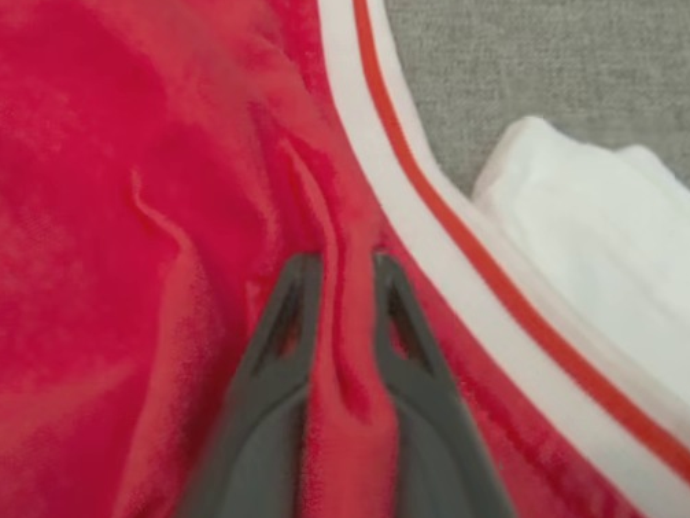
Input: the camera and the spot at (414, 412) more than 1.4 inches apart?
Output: yes
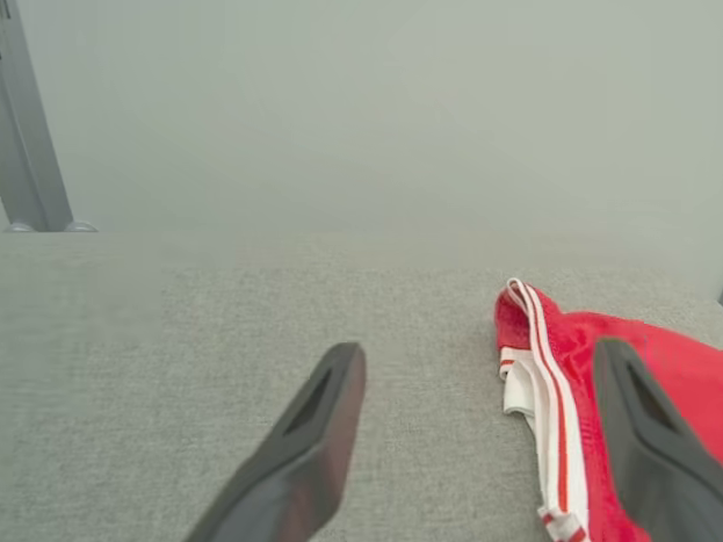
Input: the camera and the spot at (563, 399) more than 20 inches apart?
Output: no
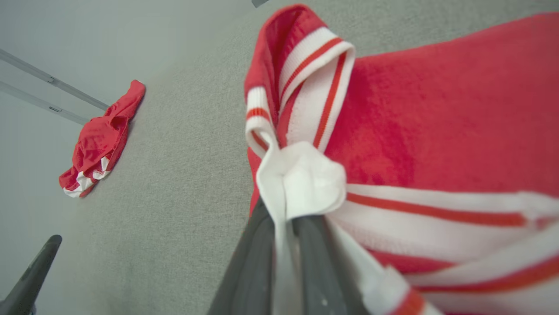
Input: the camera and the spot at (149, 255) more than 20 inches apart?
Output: no
